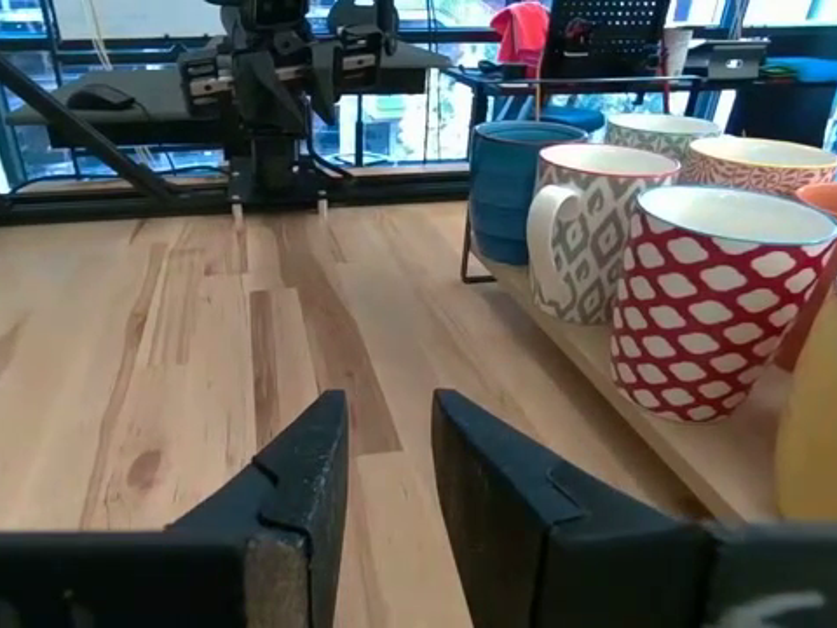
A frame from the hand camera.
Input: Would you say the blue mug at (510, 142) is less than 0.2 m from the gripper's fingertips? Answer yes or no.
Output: no
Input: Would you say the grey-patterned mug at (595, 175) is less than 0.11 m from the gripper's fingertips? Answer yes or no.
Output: no
